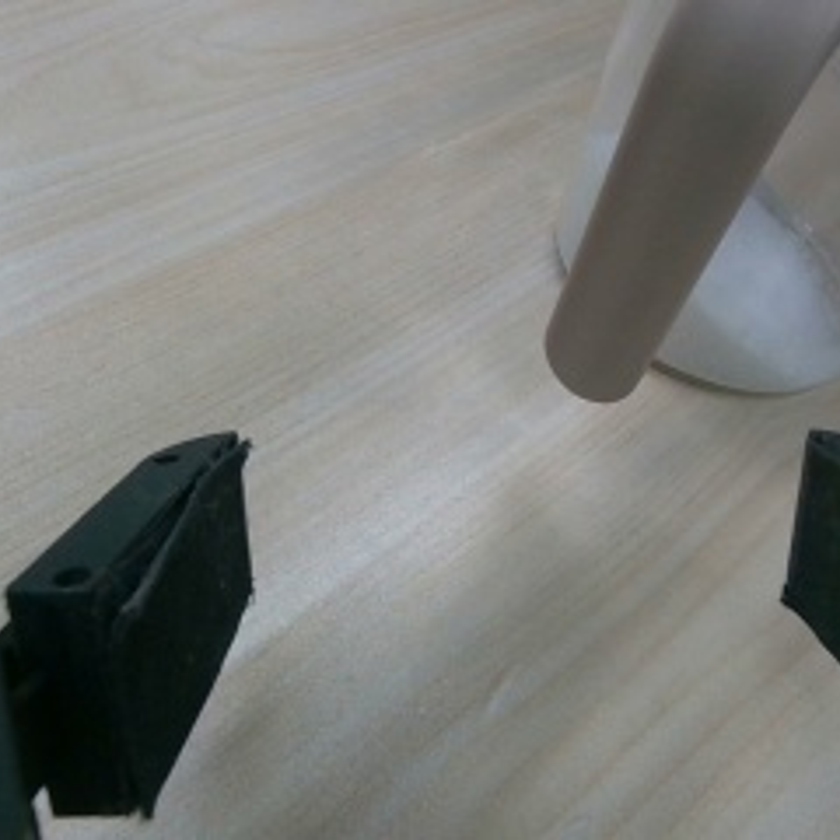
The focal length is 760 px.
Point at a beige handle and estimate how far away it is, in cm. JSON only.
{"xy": [743, 54], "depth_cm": 8.4}
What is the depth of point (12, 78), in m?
0.185
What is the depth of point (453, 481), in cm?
14.1
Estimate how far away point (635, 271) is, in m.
0.106
